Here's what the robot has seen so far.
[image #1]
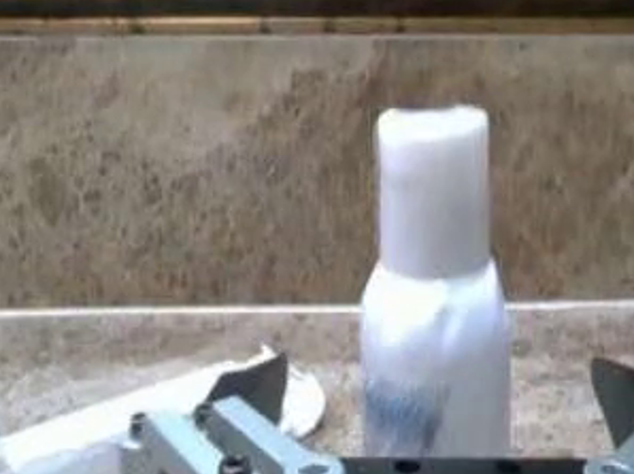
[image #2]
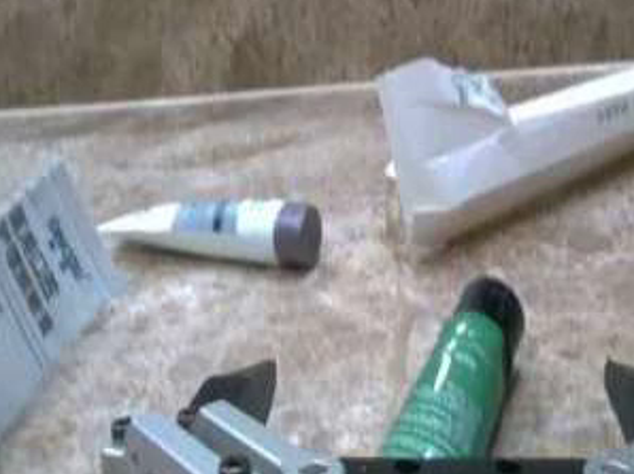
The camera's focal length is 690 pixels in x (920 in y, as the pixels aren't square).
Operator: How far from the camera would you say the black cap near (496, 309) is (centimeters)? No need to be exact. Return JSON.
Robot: {"result_cm": 23}
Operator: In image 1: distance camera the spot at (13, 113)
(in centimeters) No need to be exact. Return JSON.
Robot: {"result_cm": 41}
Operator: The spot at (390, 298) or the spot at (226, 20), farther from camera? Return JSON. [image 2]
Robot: {"result": "spot at (226, 20)"}
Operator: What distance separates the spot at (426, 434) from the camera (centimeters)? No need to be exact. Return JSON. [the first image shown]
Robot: {"result_cm": 17}
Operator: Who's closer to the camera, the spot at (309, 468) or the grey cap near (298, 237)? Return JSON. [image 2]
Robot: {"result": "spot at (309, 468)"}
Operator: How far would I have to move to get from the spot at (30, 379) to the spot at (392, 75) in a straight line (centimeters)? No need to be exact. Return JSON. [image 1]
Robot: {"result_cm": 22}
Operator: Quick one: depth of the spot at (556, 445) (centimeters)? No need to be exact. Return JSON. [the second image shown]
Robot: {"result_cm": 21}
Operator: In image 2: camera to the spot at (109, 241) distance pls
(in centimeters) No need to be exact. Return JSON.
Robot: {"result_cm": 37}
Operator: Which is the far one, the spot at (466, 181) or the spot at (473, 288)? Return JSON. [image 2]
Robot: {"result": "spot at (466, 181)"}
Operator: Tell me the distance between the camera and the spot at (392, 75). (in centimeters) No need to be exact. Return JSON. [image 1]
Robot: {"result_cm": 38}
